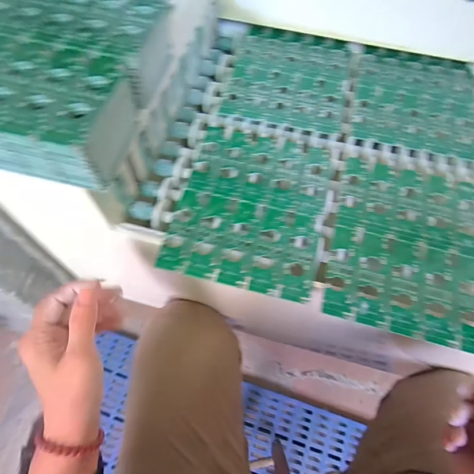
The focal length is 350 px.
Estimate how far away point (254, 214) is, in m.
0.408
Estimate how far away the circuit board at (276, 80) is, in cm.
52.5
